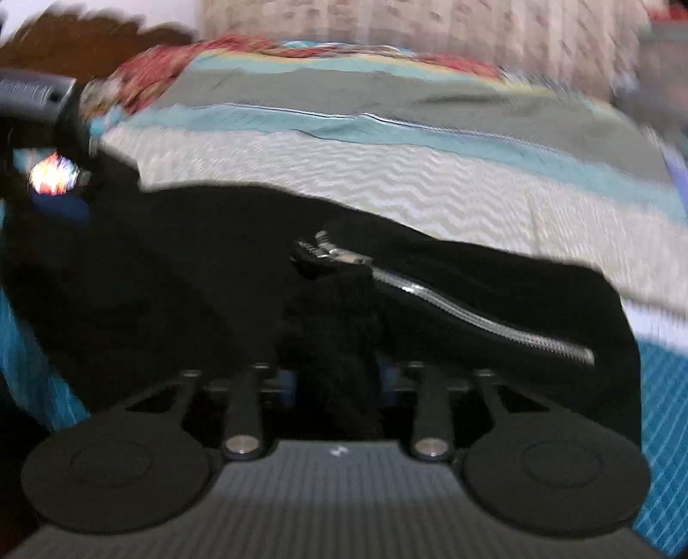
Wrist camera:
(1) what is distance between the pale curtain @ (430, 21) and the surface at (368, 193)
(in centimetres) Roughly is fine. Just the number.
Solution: 113
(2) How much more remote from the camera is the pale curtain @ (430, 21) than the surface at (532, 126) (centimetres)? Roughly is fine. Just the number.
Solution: 46
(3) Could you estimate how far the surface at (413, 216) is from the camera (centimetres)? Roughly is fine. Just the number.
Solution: 33
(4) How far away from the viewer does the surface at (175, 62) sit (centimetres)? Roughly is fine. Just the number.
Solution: 80
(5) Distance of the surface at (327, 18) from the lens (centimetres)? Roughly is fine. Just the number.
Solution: 104
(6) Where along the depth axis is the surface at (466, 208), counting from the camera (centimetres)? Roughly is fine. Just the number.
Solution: 34
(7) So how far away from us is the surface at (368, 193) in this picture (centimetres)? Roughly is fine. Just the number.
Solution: 38
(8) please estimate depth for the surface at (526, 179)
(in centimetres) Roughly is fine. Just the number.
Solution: 42
